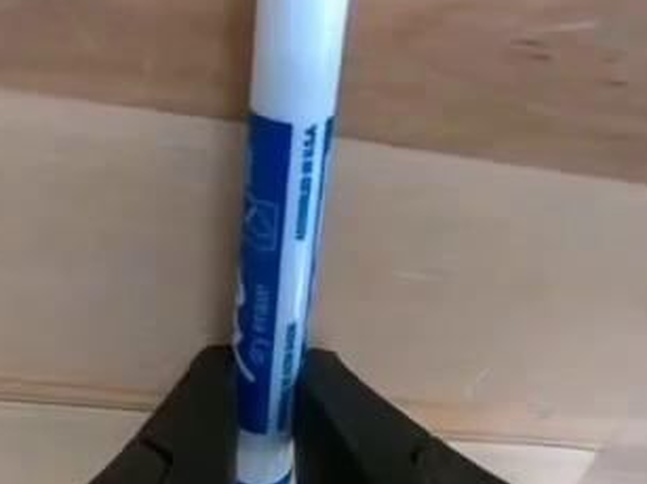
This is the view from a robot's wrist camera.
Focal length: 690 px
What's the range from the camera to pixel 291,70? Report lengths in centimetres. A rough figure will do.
around 7cm
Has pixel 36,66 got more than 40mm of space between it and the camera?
yes
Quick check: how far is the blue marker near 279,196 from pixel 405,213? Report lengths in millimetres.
around 18mm
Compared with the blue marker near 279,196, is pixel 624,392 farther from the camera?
yes
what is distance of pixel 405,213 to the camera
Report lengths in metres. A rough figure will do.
around 0.09m
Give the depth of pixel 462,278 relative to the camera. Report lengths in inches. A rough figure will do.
around 4in
